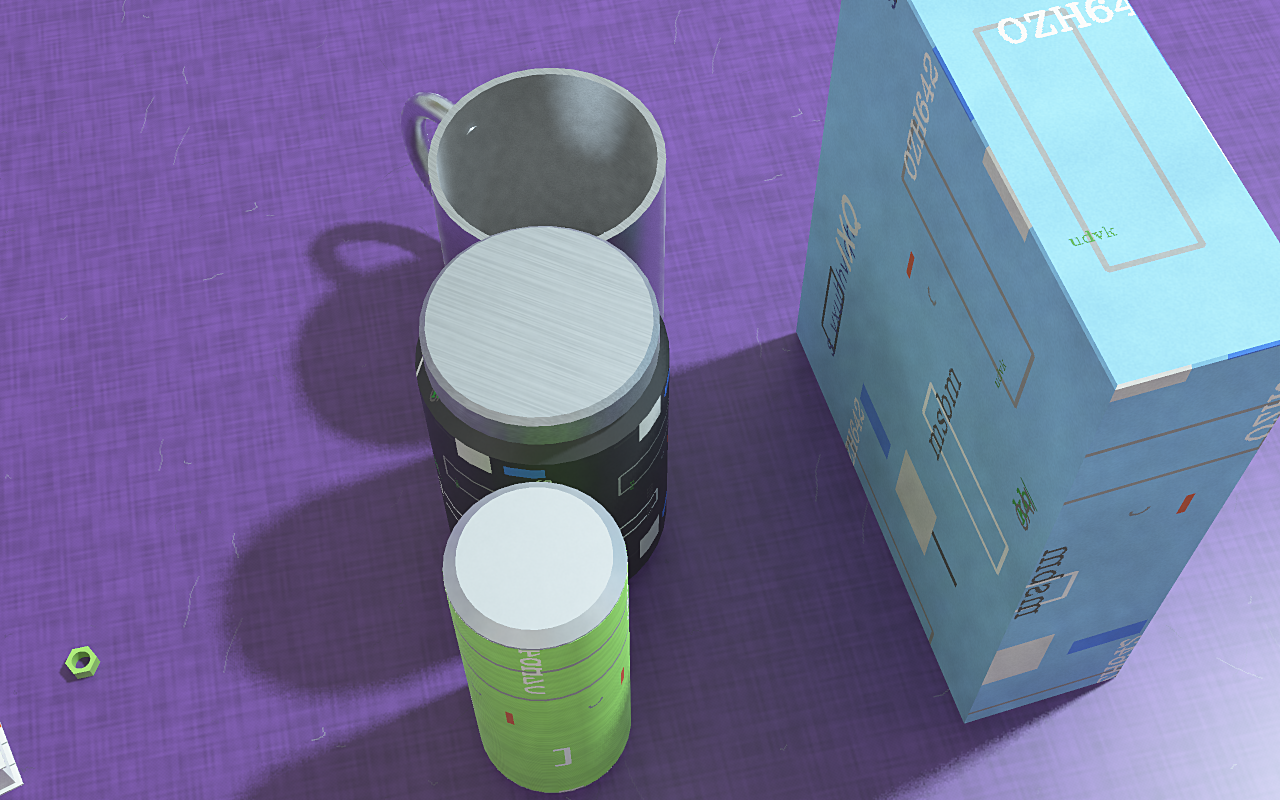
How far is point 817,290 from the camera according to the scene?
2.084ft

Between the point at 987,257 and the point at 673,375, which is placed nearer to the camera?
the point at 987,257

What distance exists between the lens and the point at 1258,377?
0.423 m

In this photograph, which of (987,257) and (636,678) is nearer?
(987,257)

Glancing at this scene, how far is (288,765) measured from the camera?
590 millimetres

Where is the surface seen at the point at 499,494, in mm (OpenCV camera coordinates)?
(-41, 28, 494)

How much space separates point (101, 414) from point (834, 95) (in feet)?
1.029

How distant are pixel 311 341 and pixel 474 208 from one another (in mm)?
86

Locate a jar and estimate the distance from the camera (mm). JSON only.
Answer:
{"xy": [548, 377], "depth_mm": 517}

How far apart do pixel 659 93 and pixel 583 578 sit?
1.076ft

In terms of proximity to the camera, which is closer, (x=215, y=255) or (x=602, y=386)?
(x=602, y=386)

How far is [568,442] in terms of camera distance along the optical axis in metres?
0.523

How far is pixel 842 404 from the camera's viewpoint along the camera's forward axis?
0.642 meters

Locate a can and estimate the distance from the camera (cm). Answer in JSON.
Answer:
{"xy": [543, 632], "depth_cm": 47.1}

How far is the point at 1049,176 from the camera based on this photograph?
43.7 cm

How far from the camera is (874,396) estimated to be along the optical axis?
0.599 metres

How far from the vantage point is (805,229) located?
709 millimetres

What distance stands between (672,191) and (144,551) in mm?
261

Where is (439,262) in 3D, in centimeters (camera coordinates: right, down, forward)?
(-8.3, -5.7, 70.1)
